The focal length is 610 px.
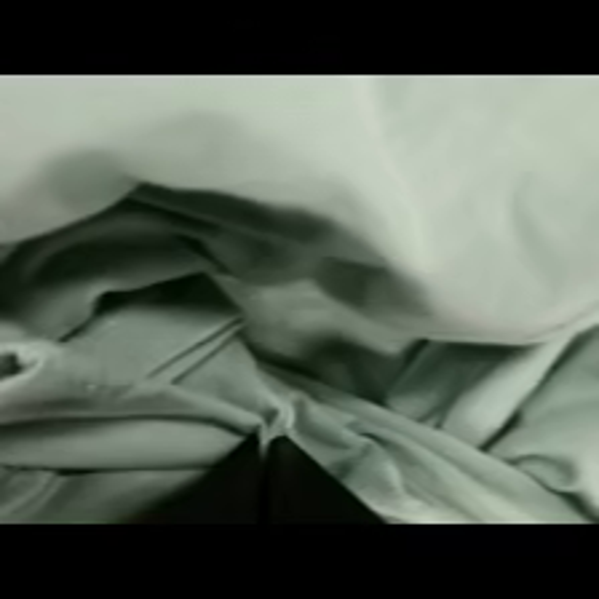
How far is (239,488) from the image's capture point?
0.149 meters

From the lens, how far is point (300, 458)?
0.171 m

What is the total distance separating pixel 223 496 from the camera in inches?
5.64

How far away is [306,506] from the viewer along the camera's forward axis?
0.140m

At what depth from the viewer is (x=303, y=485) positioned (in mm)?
151

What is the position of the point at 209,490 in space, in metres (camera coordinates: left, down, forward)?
(0.012, 0.038, 0.147)

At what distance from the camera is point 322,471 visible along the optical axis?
0.525 feet

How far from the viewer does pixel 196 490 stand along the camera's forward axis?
147 millimetres

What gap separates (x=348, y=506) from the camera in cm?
13.8

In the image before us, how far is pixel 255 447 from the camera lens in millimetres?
179
